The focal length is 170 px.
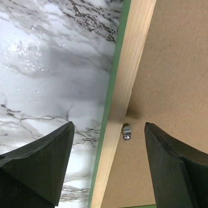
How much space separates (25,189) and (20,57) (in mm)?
93

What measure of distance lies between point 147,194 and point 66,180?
0.408 ft

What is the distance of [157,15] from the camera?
0.114m

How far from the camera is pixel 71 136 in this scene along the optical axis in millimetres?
142

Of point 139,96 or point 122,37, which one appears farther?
point 139,96

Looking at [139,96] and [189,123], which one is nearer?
[139,96]

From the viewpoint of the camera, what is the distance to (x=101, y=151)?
0.552ft

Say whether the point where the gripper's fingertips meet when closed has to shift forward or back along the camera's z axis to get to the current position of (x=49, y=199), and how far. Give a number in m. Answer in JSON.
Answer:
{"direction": "back", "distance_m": 0.053}

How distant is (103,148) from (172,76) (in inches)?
3.65

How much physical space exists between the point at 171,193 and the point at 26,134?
0.143 metres

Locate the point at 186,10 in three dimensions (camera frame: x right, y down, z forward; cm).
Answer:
(5.7, -6.5, 11.3)

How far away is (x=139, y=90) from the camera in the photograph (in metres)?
0.147

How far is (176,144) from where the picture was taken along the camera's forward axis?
0.091 metres

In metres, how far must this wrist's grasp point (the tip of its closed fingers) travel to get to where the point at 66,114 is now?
0.044

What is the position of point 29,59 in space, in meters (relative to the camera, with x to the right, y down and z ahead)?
(-0.054, -0.033, 0.128)

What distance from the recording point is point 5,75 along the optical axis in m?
0.134

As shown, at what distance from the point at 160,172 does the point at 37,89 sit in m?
0.112

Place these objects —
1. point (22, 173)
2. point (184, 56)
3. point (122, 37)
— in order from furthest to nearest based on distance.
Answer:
point (184, 56) → point (122, 37) → point (22, 173)

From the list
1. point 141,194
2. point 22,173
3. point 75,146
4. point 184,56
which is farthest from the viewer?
point 141,194

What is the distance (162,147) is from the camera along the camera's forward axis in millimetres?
91

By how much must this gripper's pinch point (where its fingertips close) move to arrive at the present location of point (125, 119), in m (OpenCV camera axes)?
(0.015, -0.006, 0.016)

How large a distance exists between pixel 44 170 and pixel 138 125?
10.5cm

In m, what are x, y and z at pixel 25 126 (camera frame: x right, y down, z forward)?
(-0.073, 0.021, 0.164)

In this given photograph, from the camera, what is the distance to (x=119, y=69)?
0.121 m

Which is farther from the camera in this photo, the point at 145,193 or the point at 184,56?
the point at 145,193

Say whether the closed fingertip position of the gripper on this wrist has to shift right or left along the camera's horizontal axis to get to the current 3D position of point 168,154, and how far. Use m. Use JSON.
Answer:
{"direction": "right", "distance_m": 0.026}

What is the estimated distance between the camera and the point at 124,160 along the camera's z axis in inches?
7.85
